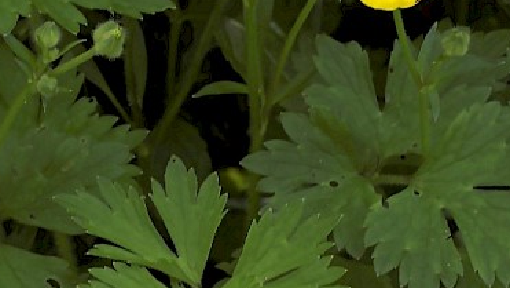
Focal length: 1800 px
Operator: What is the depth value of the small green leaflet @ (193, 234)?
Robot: around 32.1 cm
